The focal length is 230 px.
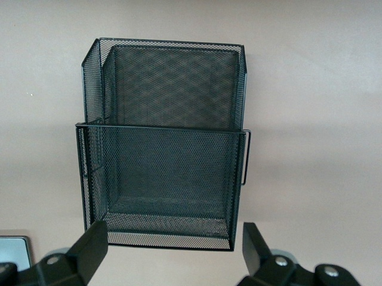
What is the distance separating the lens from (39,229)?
0.55 meters

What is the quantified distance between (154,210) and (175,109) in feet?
0.73

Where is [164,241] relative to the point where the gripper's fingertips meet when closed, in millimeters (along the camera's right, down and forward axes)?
(-36, 105, 223)

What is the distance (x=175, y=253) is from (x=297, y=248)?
0.956 ft

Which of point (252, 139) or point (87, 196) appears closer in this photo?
point (87, 196)

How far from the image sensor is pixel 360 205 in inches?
20.26

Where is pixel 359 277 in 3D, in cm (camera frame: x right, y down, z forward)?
(40.6, 32.5, 55.7)

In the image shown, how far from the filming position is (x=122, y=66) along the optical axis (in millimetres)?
455

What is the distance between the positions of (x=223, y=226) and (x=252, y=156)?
15.9 centimetres

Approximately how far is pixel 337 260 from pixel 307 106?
383 mm

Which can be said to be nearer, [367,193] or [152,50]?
[152,50]

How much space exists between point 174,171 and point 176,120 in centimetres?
11.0

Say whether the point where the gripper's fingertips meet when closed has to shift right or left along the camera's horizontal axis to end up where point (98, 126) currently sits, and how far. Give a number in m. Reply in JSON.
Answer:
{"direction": "left", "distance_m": 0.127}

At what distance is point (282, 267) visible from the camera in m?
0.10

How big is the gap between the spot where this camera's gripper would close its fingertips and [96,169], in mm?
279

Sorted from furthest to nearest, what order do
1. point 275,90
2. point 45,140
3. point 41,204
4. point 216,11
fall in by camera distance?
1. point 41,204
2. point 45,140
3. point 275,90
4. point 216,11

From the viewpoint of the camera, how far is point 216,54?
1.468 feet

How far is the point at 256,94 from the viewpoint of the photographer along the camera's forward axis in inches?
18.31

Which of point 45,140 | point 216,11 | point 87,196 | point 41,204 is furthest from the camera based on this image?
point 41,204

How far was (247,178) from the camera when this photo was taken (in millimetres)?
506

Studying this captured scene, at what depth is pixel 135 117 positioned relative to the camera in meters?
0.48

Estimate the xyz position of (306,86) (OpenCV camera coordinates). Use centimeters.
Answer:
(22.7, -11.5, 45.9)

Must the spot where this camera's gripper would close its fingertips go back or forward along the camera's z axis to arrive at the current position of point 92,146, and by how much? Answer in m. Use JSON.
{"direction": "forward", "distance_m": 0.210}

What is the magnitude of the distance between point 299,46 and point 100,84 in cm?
37.9

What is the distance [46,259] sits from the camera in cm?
10.6

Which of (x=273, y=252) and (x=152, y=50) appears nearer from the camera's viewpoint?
(x=152, y=50)

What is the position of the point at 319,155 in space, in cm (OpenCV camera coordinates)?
(27.2, 2.4, 49.0)
